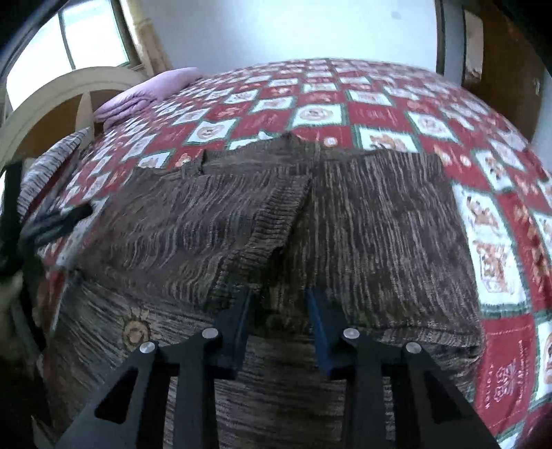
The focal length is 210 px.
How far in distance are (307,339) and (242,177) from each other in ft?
0.517

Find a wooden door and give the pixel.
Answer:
(500, 69)

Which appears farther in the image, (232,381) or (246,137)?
(246,137)

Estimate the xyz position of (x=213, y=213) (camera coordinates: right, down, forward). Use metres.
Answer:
(-0.053, -0.019, 0.168)

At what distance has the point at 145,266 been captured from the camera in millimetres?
160

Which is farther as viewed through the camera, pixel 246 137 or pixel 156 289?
pixel 246 137

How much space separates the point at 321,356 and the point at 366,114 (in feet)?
1.041

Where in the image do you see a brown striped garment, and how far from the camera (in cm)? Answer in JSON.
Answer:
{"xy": [345, 221], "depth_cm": 14.4}

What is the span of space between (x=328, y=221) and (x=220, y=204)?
0.298ft

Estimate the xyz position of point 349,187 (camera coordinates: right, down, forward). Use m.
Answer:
(0.058, -0.040, 0.162)

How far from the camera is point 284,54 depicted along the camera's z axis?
1163mm

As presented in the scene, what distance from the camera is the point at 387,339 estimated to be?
95 mm

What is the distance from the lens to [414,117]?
0.245 m

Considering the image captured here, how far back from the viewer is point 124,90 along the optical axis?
83.8 centimetres

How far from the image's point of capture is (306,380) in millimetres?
94

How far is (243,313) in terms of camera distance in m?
0.091

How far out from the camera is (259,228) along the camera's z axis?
0.147 m

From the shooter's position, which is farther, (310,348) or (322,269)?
(322,269)

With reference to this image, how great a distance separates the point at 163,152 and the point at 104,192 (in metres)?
0.135
